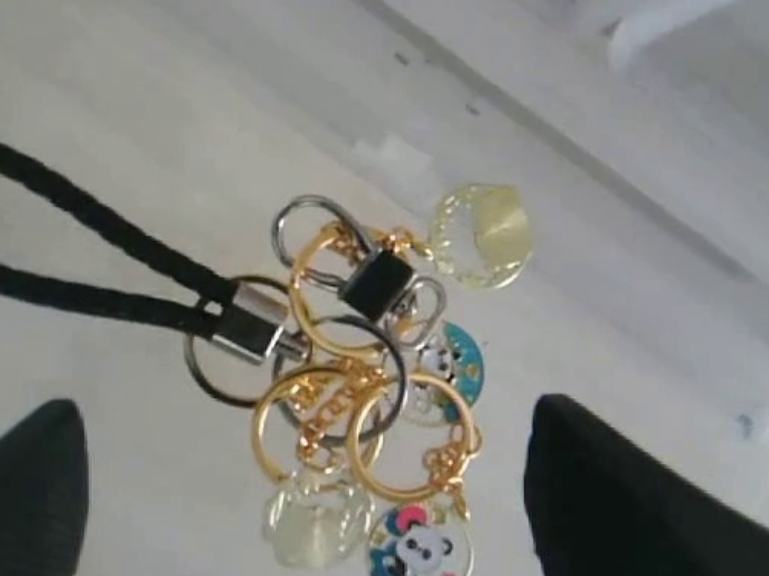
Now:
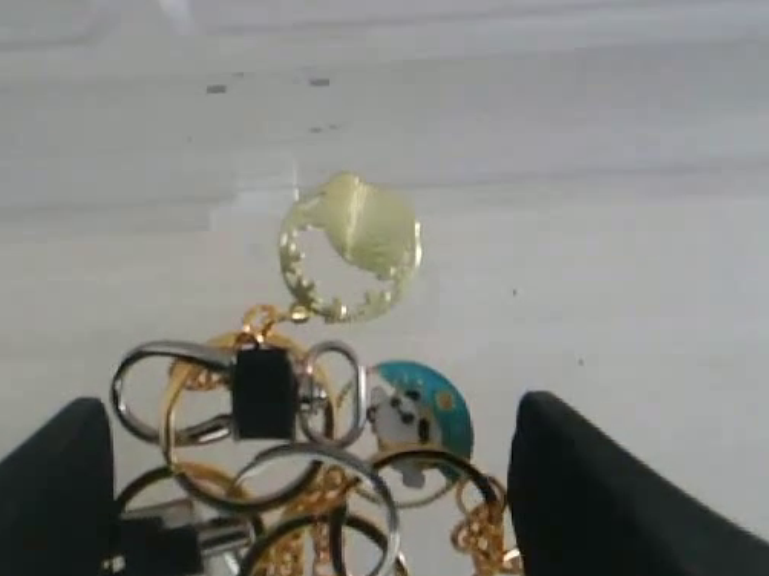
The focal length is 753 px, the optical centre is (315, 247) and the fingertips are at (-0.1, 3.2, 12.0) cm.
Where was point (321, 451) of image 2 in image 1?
[387, 341]
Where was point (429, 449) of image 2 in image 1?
[448, 392]
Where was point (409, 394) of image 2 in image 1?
[453, 353]
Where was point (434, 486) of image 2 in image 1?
[432, 418]
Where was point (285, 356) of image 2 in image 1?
[410, 271]
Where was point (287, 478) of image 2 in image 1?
[351, 342]
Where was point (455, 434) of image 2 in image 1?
[466, 396]
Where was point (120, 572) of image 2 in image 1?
[214, 315]
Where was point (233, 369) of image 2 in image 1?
[374, 257]
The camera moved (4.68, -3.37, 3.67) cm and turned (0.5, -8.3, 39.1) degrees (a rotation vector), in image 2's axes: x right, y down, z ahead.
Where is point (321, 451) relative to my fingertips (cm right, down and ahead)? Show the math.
Match in image 1: (387, 341)
Lens distortion: small
Without the rotation = (387, 341) rotated by (-0.5, 8.3, -39.1) degrees = (538, 245)
Shift in x = 538 − 321 = 217 px
Pixels from centre = 538 − 315 = 223 px
Depth = (focal length × move right − pixels from centre × move ahead) / shift = (753 × 4.68 − 223 × 3.67) / 217 = (3524.04 − 818.41) / 217 = 2705.63 / 217 = 12.5 cm
Right of the camera = (x − centre x) × depth / focal length = (321 − 315) × 12.5 / 753 = 0.1 cm
Down from the camera = (y − centre y) × depth / focal length = (451 − 247) × 12.5 / 753 = 3.4 cm
Offset = (right, down, depth) − fingertips = (0.1, 3.4, 12.5) − (-0.1, 3.2, 12.0) = (0.2, 0.2, 0.5) cm
Is that point where the fingertips would close? yes
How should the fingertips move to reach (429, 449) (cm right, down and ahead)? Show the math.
Match in image 1: (448, 392)
Lens distortion: small
Without the rotation = (448, 392) rotated by (-0.5, 8.3, -39.1) degrees = (624, 246)
Shift in y = 246 − 449 = -203 px
Pixels from centre = 246 − 247 = -1 px
Depth = (focal length × move down − pixels from centre × move ahead) / shift = (753 × (-3.37) − (-1) × 3.67) / (-203) = (-2537.61 − (-3.67)) / (-203) = -2533.94 / (-203) = 12.5 cm
Right of the camera = (x − centre x) × depth / focal length = (429 − 315) × 12.5 / 753 = 1.9 cm
Down from the camera = (y − centre y) × depth / focal length = (449 − 247) × 12.5 / 753 = 3.4 cm
Offset = (right, down, depth) − fingertips = (1.9, 3.4, 12.5) − (-0.1, 3.2, 12.0) = (2.0, 0.2, 0.5) cm
Is that point where the fingertips would close? yes
